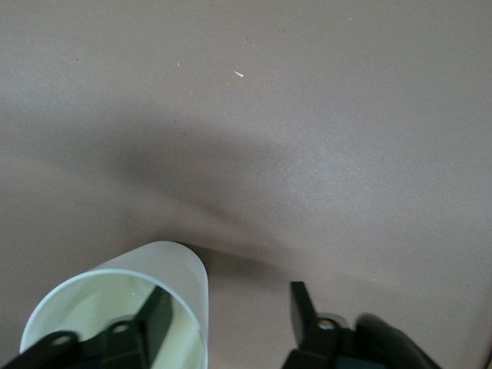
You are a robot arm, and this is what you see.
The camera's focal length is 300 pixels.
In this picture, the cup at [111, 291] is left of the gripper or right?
Left!

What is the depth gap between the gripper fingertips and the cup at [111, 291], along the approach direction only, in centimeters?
1.7 centimeters forward.

